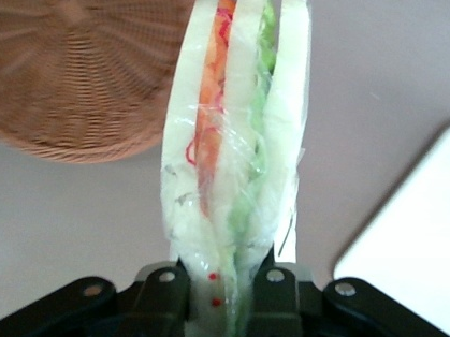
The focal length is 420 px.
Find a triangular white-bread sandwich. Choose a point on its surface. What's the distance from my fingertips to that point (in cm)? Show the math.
Where the fingertips would meet: at (234, 241), depth ~ 16.3 cm
Triangular white-bread sandwich: at (236, 113), depth ~ 12.7 cm
Ahead = object depth - fingertip depth = 12.7 - 16.3 = -3.6 cm
Right of the fingertips ~ 0.4 cm
Down from the fingertips ~ -5.1 cm
Distance = sqrt(ahead**2 + right**2 + down**2) = sqrt((-3.6)**2 + 0.4**2 + (-5.1)**2) = 6.3 cm
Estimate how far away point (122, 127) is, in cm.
43.6
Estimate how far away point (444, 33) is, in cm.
42.2
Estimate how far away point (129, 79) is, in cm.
43.7
